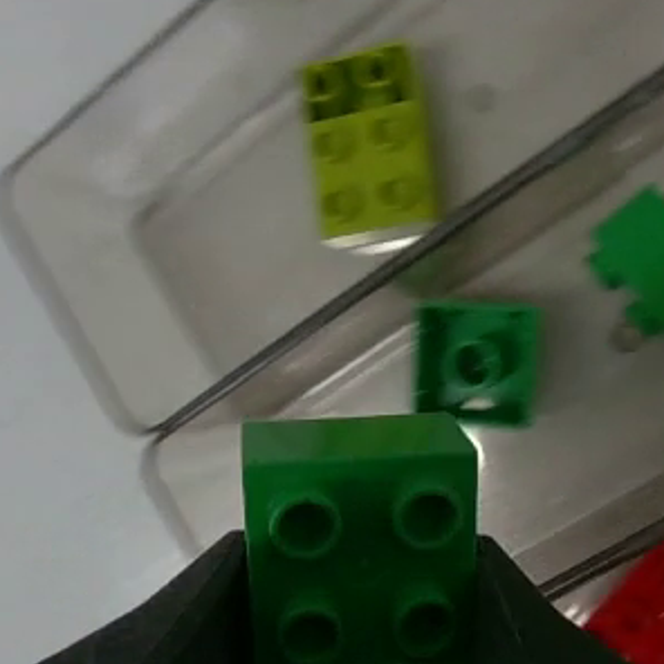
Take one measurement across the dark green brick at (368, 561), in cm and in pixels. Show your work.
True span ~ 3.2 cm
Endpoints: (251, 567), (477, 557)
Apparent span = sqrt((477 - 251)**2 + (567 - 557)**2) = 226 px
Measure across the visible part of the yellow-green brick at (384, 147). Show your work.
True span ~ 3.3 cm
Endpoints: (310, 158), (433, 141)
Apparent span = sqrt((433 - 310)**2 + (158 - 141)**2) = 124 px
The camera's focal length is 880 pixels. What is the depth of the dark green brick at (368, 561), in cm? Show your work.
Distance = focal length * true span / apparent span = 880 * 3.2 / 226 = 12.5 cm
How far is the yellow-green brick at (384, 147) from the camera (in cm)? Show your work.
Distance = focal length * true span / apparent span = 880 * 3.3 / 124 = 23.4 cm
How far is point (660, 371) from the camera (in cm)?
23.9
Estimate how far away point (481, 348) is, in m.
0.231
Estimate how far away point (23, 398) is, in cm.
29.5
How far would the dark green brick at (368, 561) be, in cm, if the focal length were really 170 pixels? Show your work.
Distance = focal length * true span / apparent span = 170 * 3.2 / 226 = 2.4 cm
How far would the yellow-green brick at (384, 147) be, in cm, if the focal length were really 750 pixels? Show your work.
Distance = focal length * true span / apparent span = 750 * 3.3 / 124 = 20.0 cm
